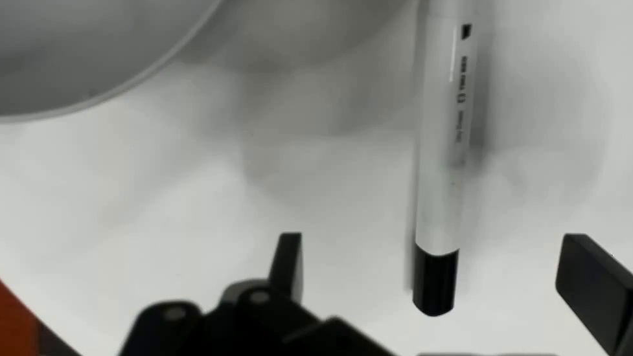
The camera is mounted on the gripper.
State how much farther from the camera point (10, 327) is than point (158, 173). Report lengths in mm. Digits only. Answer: 982
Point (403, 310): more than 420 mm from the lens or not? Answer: no
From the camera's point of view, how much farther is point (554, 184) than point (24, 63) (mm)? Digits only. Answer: 49
